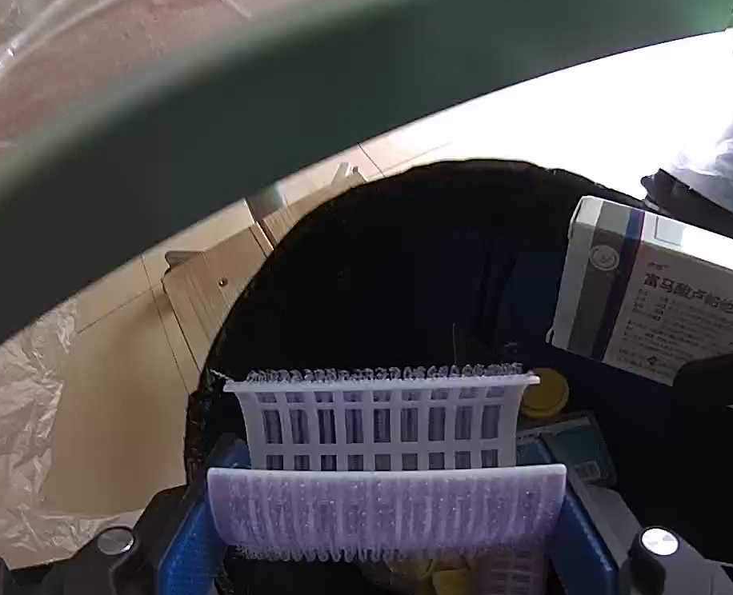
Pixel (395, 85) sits 10.3 cm from the camera.
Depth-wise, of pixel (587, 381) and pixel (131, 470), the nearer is pixel (587, 381).
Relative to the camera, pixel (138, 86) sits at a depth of 7.7 cm.
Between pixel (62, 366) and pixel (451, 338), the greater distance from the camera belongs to pixel (62, 366).
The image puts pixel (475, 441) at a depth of 10.5 cm.
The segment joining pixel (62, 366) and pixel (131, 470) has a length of 42.1 cm.
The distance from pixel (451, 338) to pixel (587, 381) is 9.2 cm.
